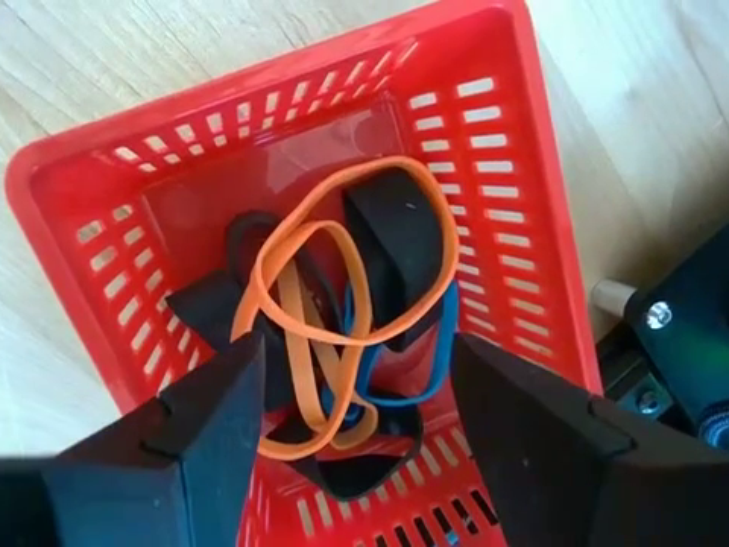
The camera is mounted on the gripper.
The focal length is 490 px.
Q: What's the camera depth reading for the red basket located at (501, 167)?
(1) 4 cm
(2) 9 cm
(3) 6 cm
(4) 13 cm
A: 4
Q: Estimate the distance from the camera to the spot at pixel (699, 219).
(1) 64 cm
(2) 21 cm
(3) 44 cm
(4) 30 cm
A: 2
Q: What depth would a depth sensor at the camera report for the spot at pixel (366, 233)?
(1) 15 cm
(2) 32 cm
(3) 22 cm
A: 1
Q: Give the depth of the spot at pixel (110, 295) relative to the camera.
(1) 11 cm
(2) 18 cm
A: 1
